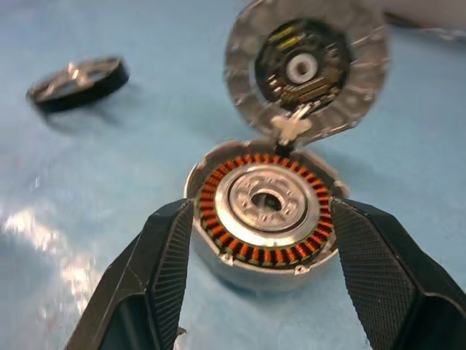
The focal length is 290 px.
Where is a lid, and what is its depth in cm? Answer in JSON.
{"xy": [306, 69], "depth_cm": 16.3}
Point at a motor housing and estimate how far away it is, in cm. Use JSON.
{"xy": [263, 211], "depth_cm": 15.4}
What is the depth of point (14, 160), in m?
0.210
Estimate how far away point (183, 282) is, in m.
0.084
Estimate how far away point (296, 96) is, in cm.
16.9
